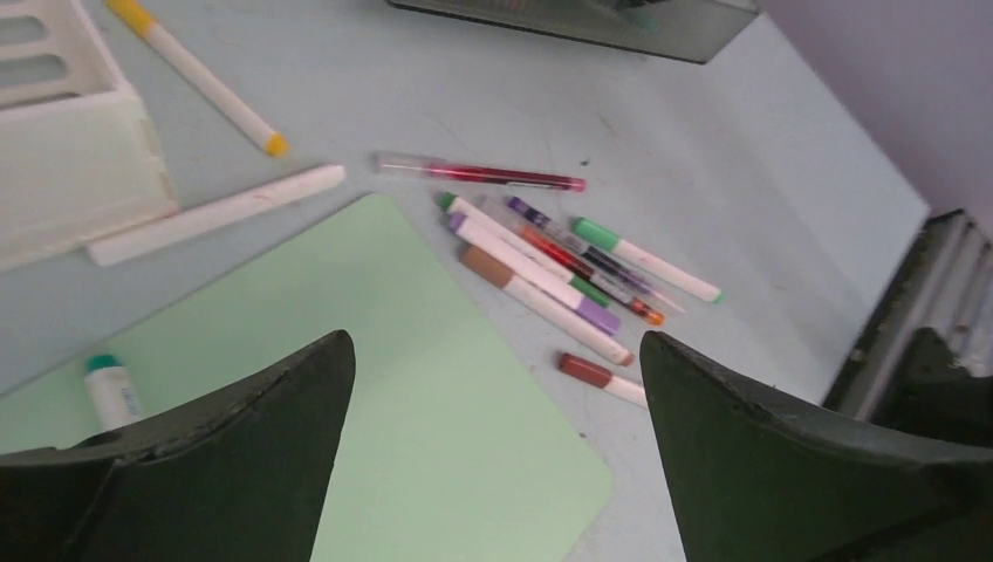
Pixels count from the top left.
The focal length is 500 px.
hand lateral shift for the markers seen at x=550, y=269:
1.3 in to the right
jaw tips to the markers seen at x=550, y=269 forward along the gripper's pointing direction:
4.8 in
